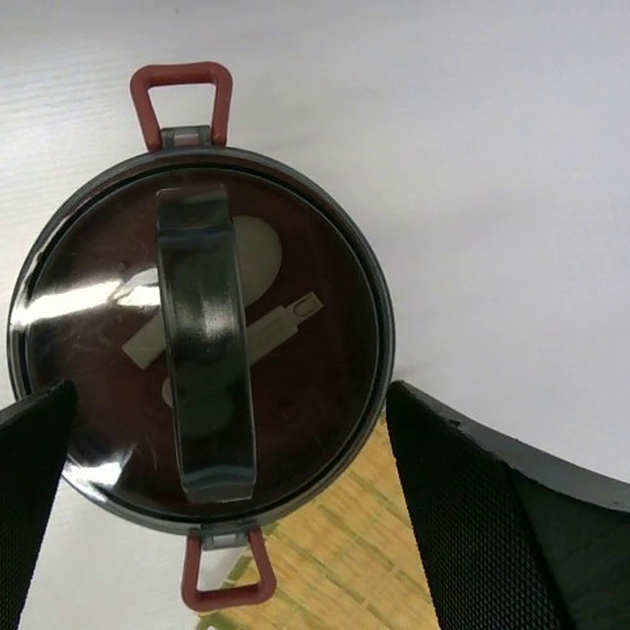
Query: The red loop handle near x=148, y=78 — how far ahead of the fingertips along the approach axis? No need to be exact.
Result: around 11 cm
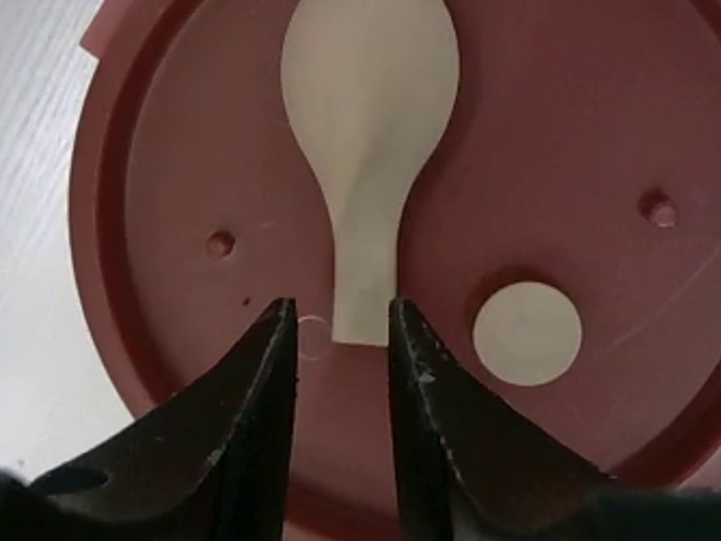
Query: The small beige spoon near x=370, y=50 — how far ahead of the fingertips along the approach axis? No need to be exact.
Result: around 4 cm
